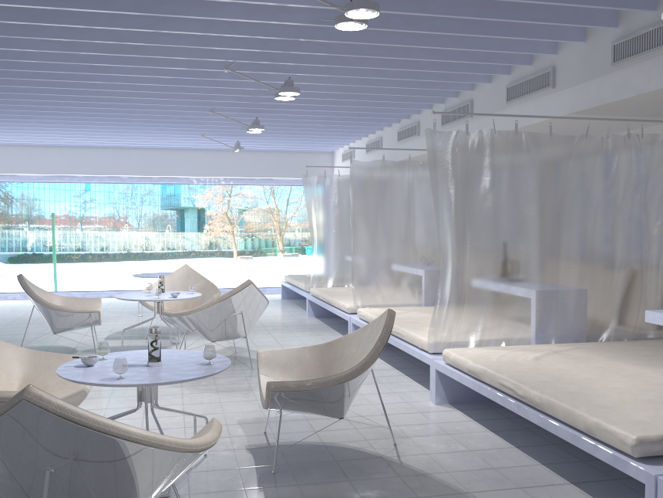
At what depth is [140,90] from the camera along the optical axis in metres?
6.36

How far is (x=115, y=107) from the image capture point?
24.0ft

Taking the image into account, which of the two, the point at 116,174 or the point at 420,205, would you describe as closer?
the point at 420,205

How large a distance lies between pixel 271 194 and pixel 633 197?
9140 mm

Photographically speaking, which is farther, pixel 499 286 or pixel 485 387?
pixel 499 286

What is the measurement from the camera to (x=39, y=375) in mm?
3786

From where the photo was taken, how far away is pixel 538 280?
478cm

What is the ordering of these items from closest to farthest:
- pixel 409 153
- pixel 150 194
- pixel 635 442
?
pixel 635 442, pixel 409 153, pixel 150 194

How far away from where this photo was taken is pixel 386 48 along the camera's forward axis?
5.08m

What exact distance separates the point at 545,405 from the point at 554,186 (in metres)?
2.05

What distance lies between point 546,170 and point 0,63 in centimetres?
429

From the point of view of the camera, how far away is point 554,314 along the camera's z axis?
194 inches

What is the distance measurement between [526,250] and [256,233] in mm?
9043

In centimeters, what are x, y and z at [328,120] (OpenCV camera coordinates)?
(-4, -153, 821)

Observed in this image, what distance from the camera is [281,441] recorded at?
384 cm

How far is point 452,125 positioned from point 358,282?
6.00 ft

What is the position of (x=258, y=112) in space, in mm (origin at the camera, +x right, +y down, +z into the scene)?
(-817, -1529, 7665)

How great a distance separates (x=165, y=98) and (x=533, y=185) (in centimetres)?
379

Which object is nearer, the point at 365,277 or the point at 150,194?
the point at 365,277

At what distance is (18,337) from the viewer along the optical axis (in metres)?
7.35

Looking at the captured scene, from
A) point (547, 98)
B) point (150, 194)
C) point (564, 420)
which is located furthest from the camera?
point (150, 194)

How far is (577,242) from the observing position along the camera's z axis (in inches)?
192

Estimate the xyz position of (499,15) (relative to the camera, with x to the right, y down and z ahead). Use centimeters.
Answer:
(102, -141, 415)
